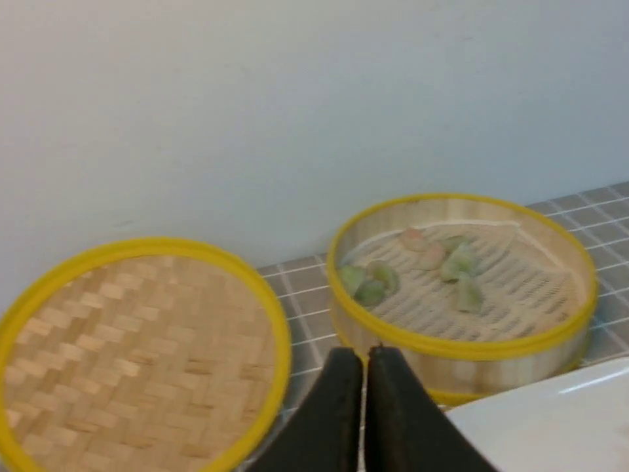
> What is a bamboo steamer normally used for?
It is normally used for cooking food, such as dumplings, with steam.
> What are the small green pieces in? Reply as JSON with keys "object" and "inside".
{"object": "small green pieces", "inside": "round basket with yellow rims"}
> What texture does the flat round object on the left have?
It has a woven texture made of flat tan strips.
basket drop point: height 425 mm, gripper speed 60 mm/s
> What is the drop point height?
425 mm
> How much distance separates the camera from the spot near [559, 406]?
Along the camera's viewing axis, the spot near [559, 406] is 49.4 cm out.
